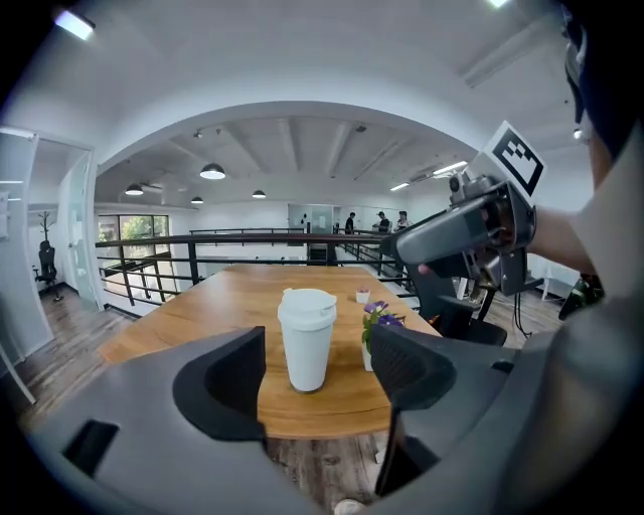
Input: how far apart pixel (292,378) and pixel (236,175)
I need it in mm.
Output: 6592
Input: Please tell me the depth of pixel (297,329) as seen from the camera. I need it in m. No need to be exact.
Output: 0.18
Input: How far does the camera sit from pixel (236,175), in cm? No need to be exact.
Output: 498
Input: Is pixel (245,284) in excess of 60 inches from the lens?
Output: No.
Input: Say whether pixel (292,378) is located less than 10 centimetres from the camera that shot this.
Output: No.
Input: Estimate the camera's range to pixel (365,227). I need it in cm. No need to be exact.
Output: 607
